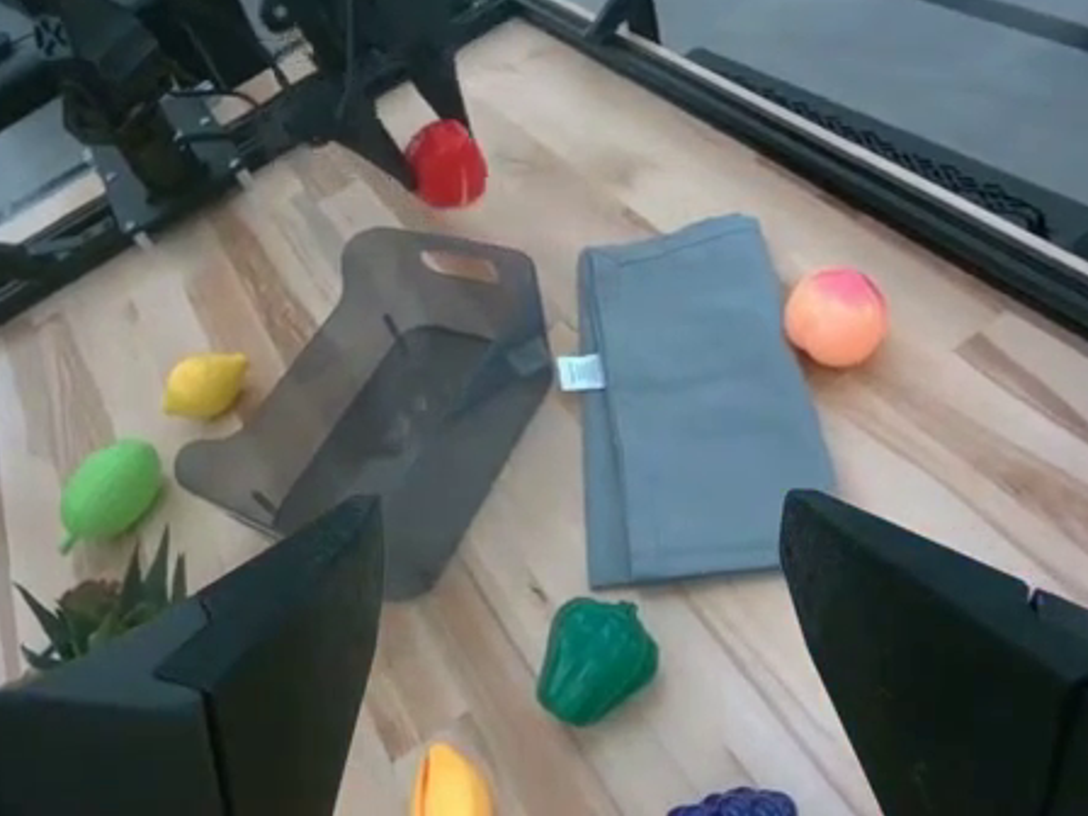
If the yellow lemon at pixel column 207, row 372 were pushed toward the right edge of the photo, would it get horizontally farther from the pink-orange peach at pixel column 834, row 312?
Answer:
no
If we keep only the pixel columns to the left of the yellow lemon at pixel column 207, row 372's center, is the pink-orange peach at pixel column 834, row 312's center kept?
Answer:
no
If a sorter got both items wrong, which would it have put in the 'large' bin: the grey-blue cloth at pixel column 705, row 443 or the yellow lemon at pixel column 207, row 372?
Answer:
the yellow lemon
